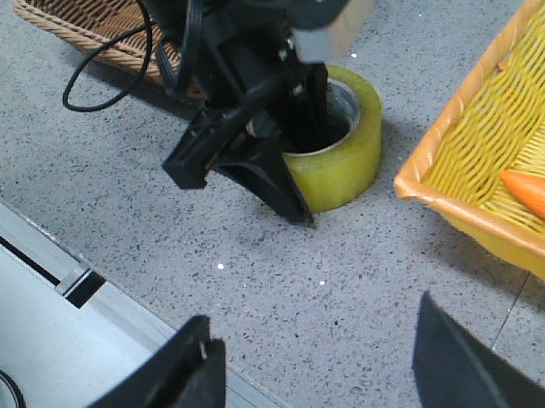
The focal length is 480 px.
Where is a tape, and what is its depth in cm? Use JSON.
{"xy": [334, 174], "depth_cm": 32.1}
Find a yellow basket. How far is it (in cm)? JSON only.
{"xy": [534, 110], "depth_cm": 35.6}
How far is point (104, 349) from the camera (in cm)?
118.2
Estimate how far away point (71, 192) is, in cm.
39.0
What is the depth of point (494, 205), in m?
0.314
